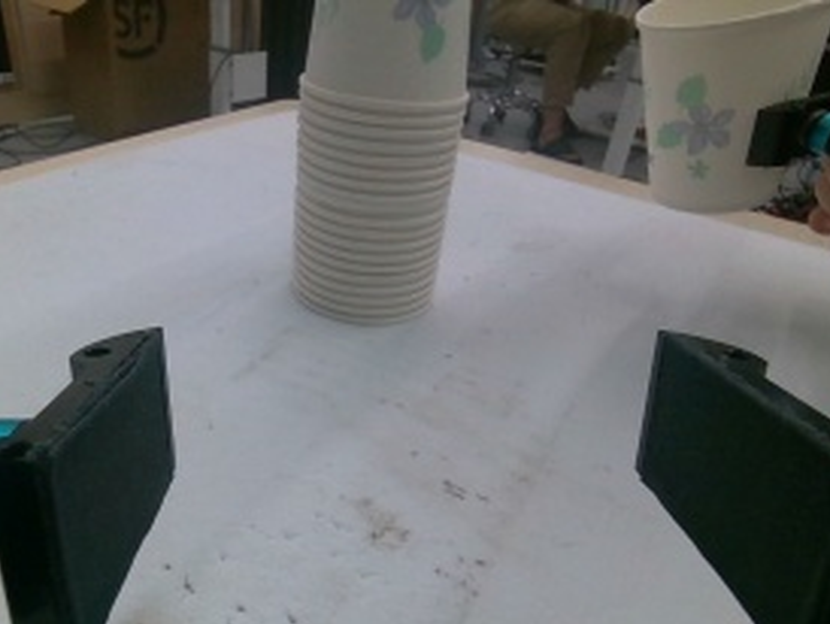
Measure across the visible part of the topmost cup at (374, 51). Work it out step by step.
True span ≈ 6.3 cm
Edges: (310, 51), (468, 51)
Span in the image = 468 - 310 = 158 px
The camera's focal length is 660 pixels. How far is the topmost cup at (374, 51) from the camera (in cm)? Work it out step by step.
Depth = focal length · true span / span in the image = 660 · 6.3 / 158 = 26.3 cm
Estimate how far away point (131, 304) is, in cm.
30.6
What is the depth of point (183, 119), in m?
2.64
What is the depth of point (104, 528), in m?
0.08
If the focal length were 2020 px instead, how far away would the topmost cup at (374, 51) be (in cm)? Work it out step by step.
Depth = focal length · true span / span in the image = 2020 · 6.3 / 158 = 80.5 cm
